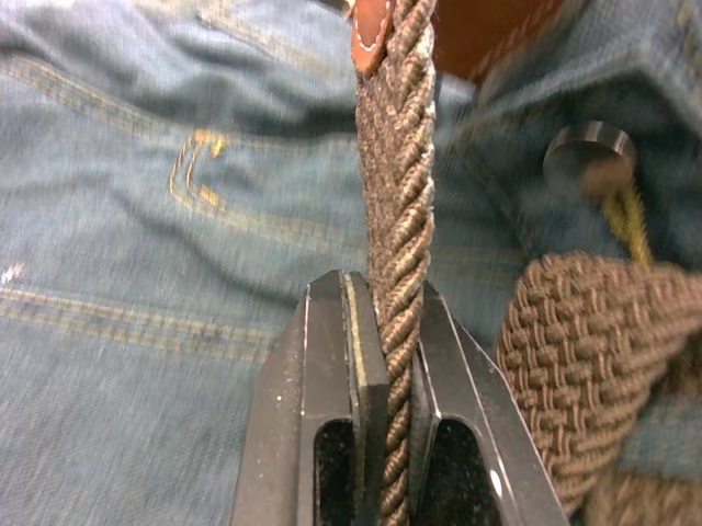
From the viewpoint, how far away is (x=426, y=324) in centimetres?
7.0

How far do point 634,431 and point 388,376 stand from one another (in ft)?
0.16

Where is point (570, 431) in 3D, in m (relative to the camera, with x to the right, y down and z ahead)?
(0.039, 0.029, 0.076)

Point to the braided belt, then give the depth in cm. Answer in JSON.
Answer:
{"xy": [395, 251], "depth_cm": 6.4}

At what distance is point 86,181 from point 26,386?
8.1 cm

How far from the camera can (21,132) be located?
0.583 feet

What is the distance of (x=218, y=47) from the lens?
0.21 m

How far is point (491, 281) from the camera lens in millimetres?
121

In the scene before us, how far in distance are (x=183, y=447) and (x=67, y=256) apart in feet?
0.26

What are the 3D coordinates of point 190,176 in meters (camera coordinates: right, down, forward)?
(-0.059, -0.033, 0.159)

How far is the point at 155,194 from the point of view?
15.5cm

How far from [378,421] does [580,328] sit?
0.04m

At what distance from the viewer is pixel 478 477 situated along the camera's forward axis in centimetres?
5.4

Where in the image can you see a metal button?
[588, 160]

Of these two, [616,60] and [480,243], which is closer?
[616,60]

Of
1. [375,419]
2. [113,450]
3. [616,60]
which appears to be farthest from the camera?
[113,450]

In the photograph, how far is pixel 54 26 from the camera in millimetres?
202

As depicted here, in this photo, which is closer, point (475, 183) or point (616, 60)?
point (616, 60)

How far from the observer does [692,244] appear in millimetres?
86
